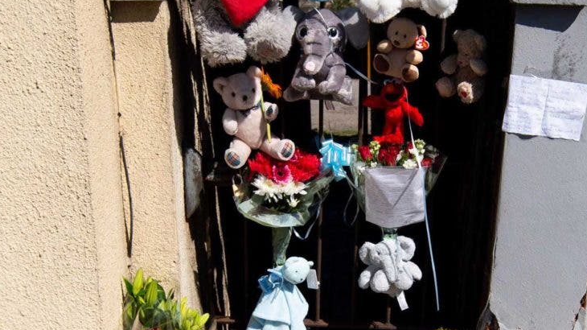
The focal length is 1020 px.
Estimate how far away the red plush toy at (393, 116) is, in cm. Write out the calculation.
Edges: (373, 94), (402, 144)
True size ≈ 22.0 cm
Size in pixels = √((402 − 373)² + (144 − 94)²) = 58 px
Depth = focal length × true size ÷ size in pixels = 1020 × 22.0 ÷ 58 = 386.9 cm
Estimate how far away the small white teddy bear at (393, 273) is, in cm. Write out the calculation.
Edges: (402, 235), (402, 311)
True size ≈ 29.3 cm
Size in pixels = 311 − 235 = 76 px
Depth = focal length × true size ÷ size in pixels = 1020 × 29.3 ÷ 76 = 393.2 cm
